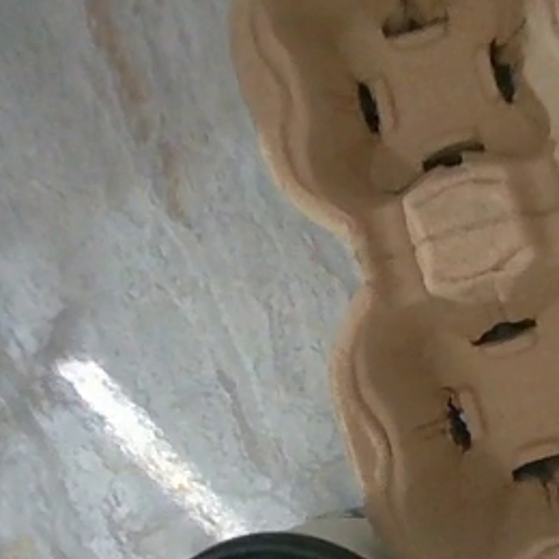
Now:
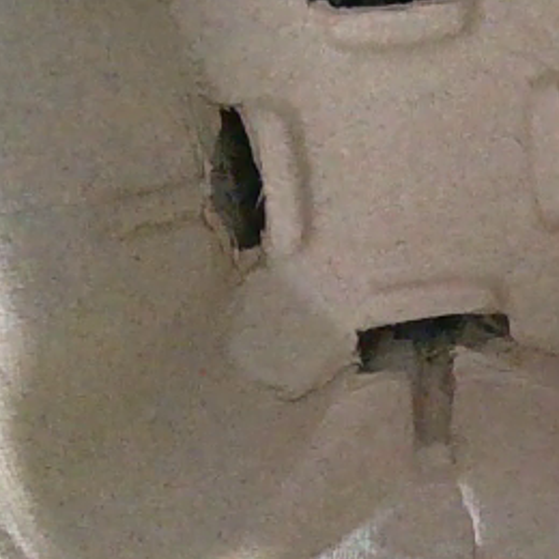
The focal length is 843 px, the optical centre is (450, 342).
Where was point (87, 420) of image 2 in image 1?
[331, 156]
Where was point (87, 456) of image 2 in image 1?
[332, 168]
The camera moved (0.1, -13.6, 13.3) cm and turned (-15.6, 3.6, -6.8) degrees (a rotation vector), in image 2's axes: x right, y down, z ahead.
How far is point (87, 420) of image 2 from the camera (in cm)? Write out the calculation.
Same point in image 1: (331, 156)
Lens distortion: small
Without the rotation = (331, 156) rotated by (15.6, -3.6, 6.8) degrees = (301, -129)
Shift in y = -129 - 420 = -549 px
Pixels from centre = -129 - 342 = -471 px
Depth = (focal length × move down - pixels from centre × move ahead) / shift = (843 × (-13.6) - (-471) × 13.3) / (-549) = (-11464.8 - (-6264.3)) / (-549) = -5200.5 / (-549) = 9.5 cm
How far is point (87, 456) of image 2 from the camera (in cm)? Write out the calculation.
Same point in image 1: (332, 168)
Lens distortion: small
Without the rotation = (332, 168) rotated by (15.6, -3.6, 6.8) degrees = (301, -114)
Shift in y = -114 - 456 = -570 px
Pixels from centre = -114 - 342 = -456 px
Depth = (focal length × move down - pixels from centre × move ahead) / shift = (843 × (-13.6) - (-456) × 13.3) / (-570) = (-11464.8 - (-6064.8)) / (-570) = -5400 / (-570) = 9.5 cm
